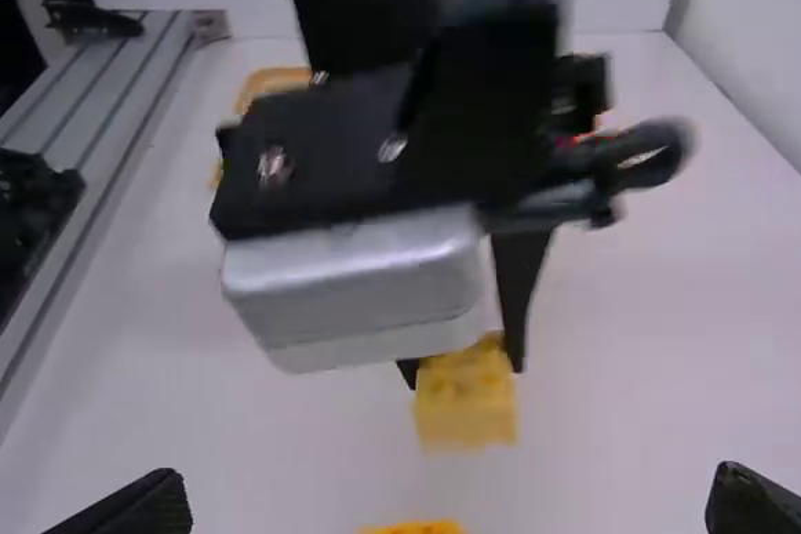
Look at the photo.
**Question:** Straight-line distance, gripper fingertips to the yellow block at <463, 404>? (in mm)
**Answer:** 80

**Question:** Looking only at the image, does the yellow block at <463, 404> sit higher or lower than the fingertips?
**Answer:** higher

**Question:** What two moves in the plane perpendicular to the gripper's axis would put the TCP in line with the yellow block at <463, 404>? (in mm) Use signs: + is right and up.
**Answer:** [6, -35]

